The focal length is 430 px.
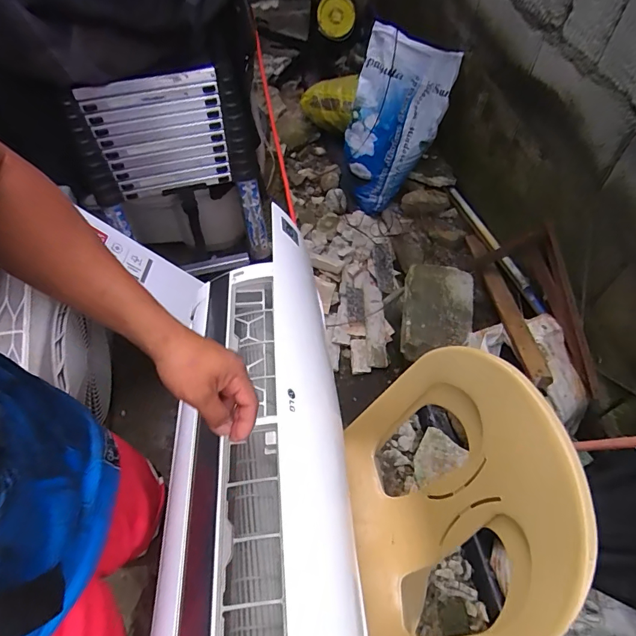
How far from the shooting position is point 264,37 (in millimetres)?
2337

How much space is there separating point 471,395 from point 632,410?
0.737m

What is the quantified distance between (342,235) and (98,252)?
138.8cm

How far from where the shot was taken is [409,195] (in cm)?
172.5

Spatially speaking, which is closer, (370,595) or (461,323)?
(370,595)

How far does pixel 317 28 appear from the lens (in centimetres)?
240.7

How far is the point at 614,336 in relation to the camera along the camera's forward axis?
109.0cm

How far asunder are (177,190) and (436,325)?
890 mm

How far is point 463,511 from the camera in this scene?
2.071ft

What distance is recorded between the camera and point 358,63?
222.8 centimetres

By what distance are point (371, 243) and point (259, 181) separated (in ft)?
1.731

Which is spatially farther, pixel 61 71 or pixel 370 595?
pixel 61 71

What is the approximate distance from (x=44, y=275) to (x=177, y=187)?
3.015 feet

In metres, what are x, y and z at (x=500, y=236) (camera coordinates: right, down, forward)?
(0.652, -0.291, 1.528)

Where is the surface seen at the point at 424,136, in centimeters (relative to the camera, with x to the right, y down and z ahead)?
(41.3, -70.3, 165.4)

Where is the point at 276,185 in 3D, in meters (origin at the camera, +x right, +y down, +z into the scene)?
(-0.183, -0.580, 1.871)

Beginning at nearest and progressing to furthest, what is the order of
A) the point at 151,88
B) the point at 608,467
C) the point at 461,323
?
1. the point at 608,467
2. the point at 151,88
3. the point at 461,323

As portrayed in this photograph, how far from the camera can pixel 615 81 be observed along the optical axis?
92.8 centimetres

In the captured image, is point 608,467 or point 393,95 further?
point 393,95

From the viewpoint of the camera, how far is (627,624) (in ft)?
3.197

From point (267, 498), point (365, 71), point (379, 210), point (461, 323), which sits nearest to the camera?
point (267, 498)

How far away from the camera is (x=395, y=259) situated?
5.585 ft

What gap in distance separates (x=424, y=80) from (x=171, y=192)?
37.10 inches
